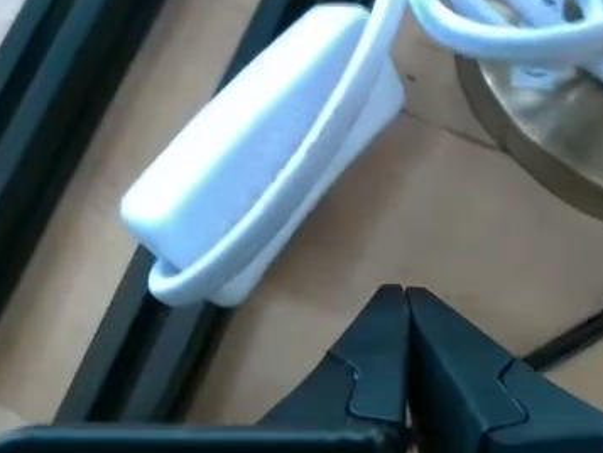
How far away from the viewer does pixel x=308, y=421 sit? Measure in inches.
2.3 in
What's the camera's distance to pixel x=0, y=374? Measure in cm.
13.1 cm
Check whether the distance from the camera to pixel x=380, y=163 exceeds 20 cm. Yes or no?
No
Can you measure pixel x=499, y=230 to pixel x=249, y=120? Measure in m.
0.073 m
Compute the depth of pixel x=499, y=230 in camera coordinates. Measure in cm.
12.9 cm
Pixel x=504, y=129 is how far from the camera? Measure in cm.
11.8 cm
